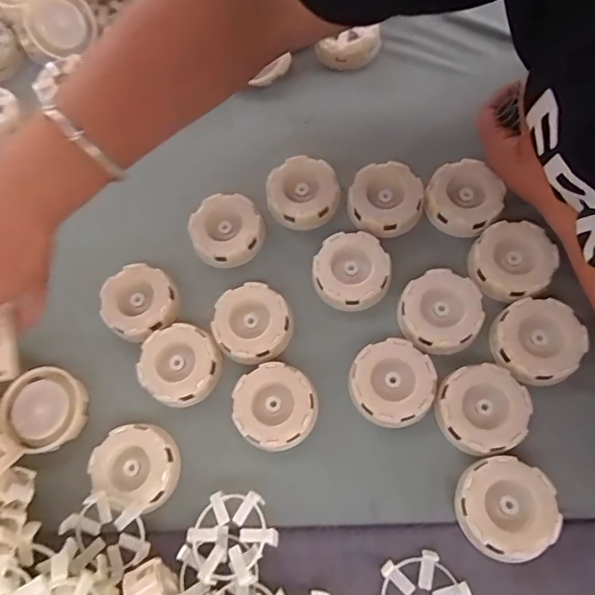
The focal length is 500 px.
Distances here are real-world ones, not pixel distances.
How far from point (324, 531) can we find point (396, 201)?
0.853ft

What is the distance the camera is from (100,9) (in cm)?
51.0

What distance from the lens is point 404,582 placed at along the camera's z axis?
325mm

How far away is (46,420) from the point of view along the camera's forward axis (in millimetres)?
378

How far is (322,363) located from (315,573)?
0.146 meters

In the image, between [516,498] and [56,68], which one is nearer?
[516,498]

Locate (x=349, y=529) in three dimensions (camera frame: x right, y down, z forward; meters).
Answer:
(0.036, 0.162, 0.346)

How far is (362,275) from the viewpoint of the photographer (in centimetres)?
39.5

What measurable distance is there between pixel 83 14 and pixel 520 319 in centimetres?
50.6

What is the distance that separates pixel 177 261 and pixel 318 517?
231mm

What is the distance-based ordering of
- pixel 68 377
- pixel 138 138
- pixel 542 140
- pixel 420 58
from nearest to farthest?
pixel 542 140 < pixel 138 138 < pixel 68 377 < pixel 420 58

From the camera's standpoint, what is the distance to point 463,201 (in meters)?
0.407

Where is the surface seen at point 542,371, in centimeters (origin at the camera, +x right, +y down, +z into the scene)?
(17.2, 5.2, 34.8)

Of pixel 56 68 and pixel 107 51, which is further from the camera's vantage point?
pixel 56 68

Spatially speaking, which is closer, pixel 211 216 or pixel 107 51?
pixel 107 51

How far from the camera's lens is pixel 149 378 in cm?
38.2

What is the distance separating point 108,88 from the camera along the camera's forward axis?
32.4cm

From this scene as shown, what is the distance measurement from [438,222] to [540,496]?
0.214 meters

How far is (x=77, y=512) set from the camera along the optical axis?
0.353 m

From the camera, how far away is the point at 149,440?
366 mm

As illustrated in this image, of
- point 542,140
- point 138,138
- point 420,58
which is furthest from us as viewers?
point 420,58

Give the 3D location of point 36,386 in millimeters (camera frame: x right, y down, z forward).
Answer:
(-204, 70, 388)

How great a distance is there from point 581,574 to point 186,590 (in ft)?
0.836
